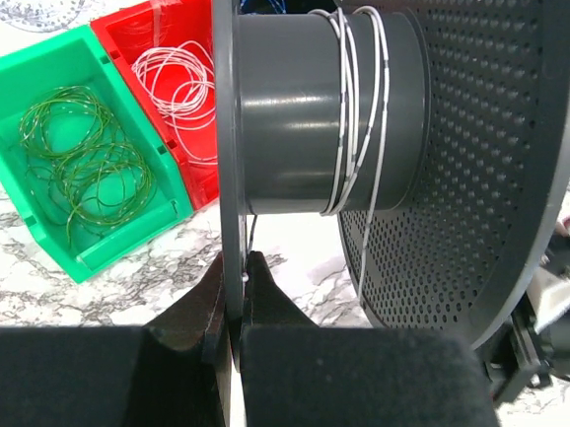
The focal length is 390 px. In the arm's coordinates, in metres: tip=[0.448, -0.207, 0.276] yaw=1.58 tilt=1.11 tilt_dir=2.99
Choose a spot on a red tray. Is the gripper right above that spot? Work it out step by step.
Red tray: at (174, 19)
Where the gripper would land: (174, 281)
Offset right in the picture ≈ -0.019 m
Offset up in the picture ≈ 0.243 m
Picture right, in the arm's axes = (cos(yaw), sin(yaw)) = (cos(1.58), sin(1.58)) = (-0.009, 1.000)
Picture up, in the arm's axes = (-sin(yaw), cos(yaw)) = (-1.000, -0.009)
Move = offset right × picture right + offset up × picture up = -0.019 × (-0.009, 1.000) + 0.243 × (-1.000, -0.009) = (-0.243, -0.021) m
Target = tip + move = (0.448, -0.207) + (-0.243, -0.021) = (0.205, -0.228) m
Distance to move = √((-0.243)² + (-0.021)²) = 0.244 m
Lined up (within 0.02 m)? 0.244 ≥ 0.02, so no
